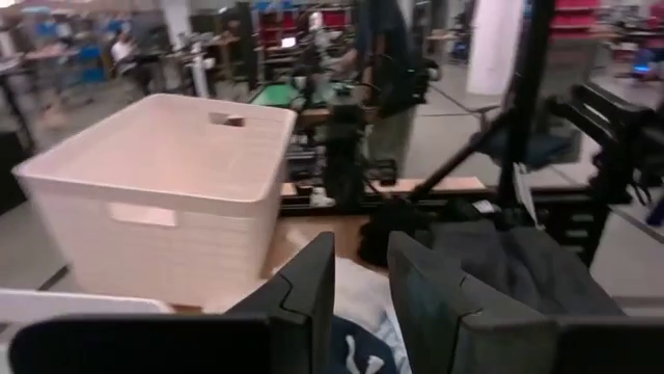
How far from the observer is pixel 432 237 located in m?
0.583

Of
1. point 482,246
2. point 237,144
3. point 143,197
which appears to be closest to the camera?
point 143,197

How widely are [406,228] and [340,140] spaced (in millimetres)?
224

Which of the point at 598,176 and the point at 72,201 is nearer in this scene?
the point at 72,201

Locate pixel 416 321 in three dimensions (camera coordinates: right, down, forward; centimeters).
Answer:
(2.0, 3.2, 8.1)

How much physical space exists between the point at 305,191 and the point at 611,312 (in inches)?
24.08

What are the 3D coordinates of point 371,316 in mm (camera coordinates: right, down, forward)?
(48, 162, 429)

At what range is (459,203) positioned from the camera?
731mm

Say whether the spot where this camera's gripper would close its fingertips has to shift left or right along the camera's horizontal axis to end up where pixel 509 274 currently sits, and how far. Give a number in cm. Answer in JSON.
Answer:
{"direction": "right", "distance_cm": 25.4}

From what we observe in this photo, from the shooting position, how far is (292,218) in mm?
761

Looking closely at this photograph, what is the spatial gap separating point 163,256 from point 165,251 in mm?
10

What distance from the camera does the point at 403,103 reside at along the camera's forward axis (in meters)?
1.743

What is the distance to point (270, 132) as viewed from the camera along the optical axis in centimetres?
72.3

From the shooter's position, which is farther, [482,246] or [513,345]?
[482,246]

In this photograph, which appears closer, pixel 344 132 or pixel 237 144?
pixel 344 132

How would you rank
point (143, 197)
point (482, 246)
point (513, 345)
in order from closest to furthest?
point (513, 345) → point (143, 197) → point (482, 246)

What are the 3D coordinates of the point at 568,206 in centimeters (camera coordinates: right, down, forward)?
(54.2, 3.8, 77.3)

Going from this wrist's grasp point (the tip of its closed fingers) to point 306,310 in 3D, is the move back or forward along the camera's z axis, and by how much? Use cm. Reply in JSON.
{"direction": "back", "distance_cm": 5.0}

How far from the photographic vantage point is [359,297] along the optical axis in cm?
43.1

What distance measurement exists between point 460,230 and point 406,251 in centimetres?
51.5

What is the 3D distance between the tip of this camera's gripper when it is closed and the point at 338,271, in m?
0.352

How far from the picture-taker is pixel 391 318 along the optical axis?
407 mm

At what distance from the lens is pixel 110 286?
18.70 inches

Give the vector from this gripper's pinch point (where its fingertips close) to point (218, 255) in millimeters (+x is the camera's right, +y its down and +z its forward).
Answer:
(-161, 66, 327)

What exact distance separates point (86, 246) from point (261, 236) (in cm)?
22.2

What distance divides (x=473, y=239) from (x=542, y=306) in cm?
13.4

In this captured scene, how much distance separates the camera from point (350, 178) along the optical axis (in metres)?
0.558
